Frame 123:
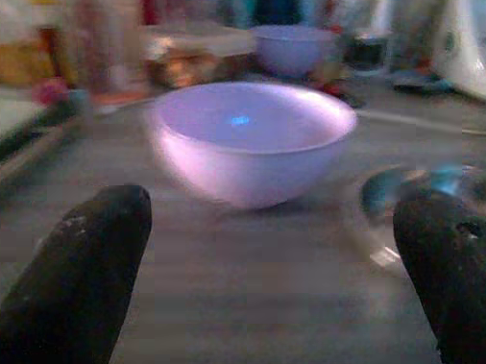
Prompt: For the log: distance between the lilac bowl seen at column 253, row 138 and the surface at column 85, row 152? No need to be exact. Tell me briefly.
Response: Approximately 6 inches.

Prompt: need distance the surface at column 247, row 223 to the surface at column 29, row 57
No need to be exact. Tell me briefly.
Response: About 14 inches.

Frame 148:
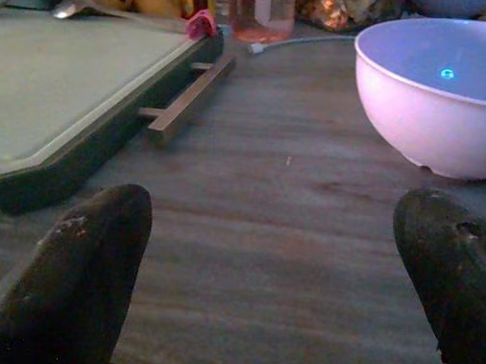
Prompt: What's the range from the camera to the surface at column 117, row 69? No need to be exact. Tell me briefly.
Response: It's about 12 inches away.

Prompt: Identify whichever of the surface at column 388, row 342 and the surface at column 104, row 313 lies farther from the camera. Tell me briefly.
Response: I think the surface at column 388, row 342.

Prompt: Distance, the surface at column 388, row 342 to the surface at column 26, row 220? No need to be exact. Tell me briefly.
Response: Best guess: 7 inches.

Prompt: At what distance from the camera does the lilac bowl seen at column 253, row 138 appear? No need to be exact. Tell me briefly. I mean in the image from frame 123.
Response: The lilac bowl seen at column 253, row 138 sits about 13 inches away.

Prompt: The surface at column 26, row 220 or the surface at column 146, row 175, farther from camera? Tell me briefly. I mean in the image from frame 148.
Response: The surface at column 146, row 175 is more distant.

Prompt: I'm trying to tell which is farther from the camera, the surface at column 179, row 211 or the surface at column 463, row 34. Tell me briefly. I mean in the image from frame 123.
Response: The surface at column 463, row 34 is the farther one.

